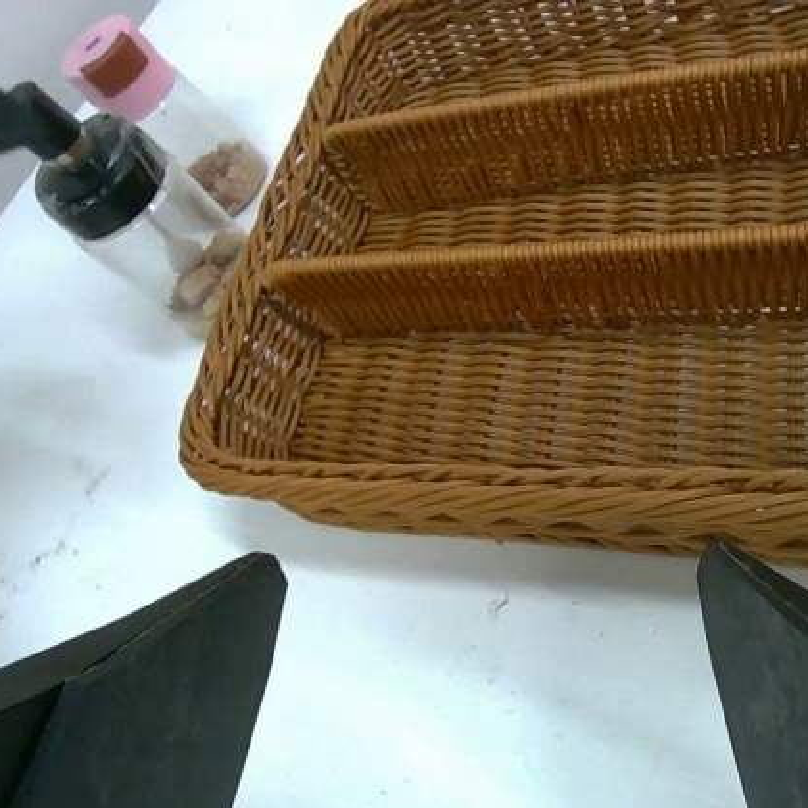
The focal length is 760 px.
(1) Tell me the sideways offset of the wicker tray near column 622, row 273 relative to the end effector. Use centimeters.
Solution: Right: 4.7 centimeters.
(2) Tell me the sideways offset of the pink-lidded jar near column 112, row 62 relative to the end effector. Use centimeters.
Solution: Left: 20.4 centimeters.
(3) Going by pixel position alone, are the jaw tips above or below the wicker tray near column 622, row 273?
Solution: Below.
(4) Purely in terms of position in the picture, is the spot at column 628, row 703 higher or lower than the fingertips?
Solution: Lower.
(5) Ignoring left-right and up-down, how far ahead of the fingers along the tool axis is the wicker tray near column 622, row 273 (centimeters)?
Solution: 15.7 centimeters.
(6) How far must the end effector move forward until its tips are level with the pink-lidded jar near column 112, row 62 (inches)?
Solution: 13.2 inches.
